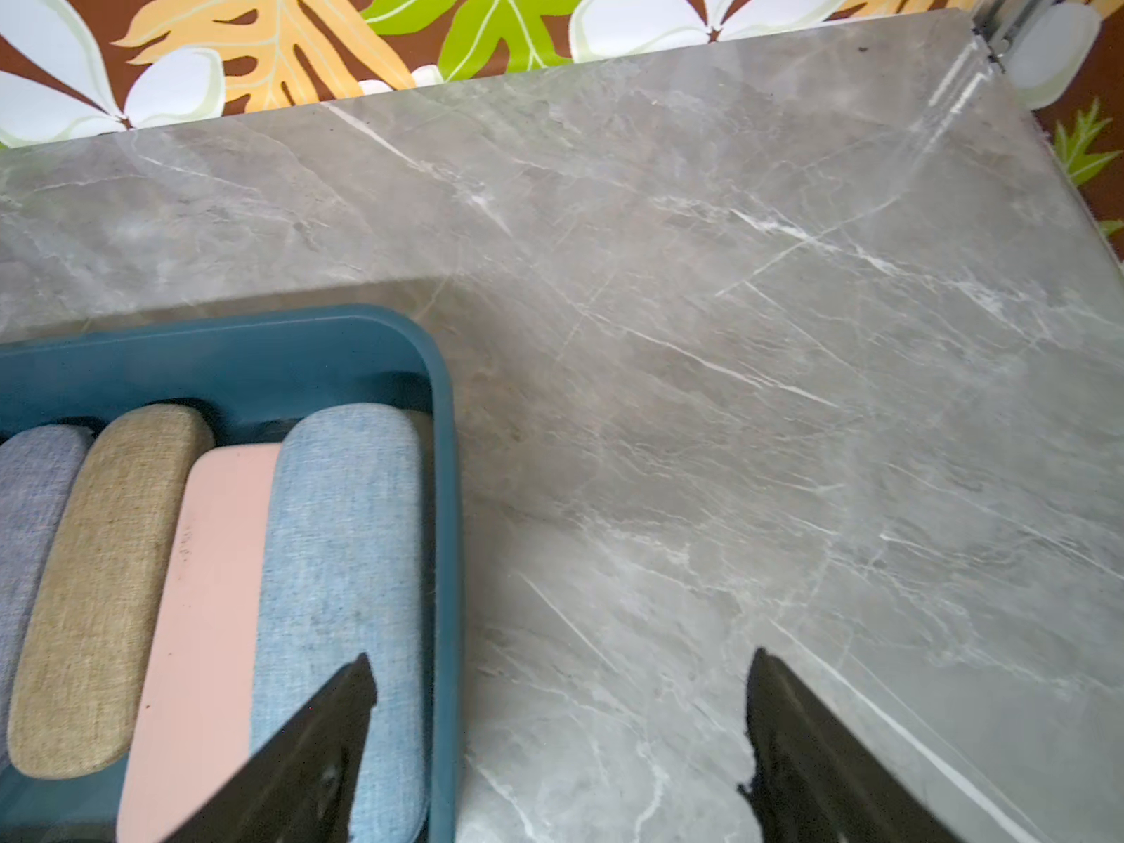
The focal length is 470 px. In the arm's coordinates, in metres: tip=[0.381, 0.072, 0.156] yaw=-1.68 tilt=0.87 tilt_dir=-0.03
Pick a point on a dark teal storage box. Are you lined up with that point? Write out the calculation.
Dark teal storage box: pixel (268, 367)
Spot straight below the gripper: (578, 661)
Offset right in the image: about -0.157 m
Offset up in the image: about 0.129 m
Image right, in the arm's axes = (cos(yaw), sin(yaw)) = (cos(-1.68), sin(-1.68)) = (-0.109, -0.994)
Image up, in the arm's axes = (-sin(yaw), cos(yaw)) = (0.994, -0.109)
Move = offset right * image right + offset up * image up = -0.157 * (-0.109, -0.994) + 0.129 * (0.994, -0.109) = (0.145, 0.142) m
New position = tip + move = (0.381, 0.072) + (0.145, 0.142) = (0.526, 0.214) m
Distance to move = sqrt(0.145^2 + 0.142^2) = 0.203 m
Lined up (within 0.02 m)? 0.203 >= 0.02, so no
